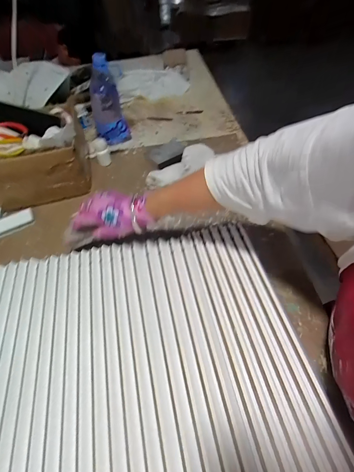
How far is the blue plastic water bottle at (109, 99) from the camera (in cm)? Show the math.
Opposite edges: (94, 53), (121, 144)
Actual size ~ 27.1 cm
Size in the image = sqrt((121 - 94)**2 + (144 - 53)**2) = 95 px
Focal length ~ 250 px
Depth = focal length * actual size / size in the image = 250 * 27.1 / 95 = 71.3 cm
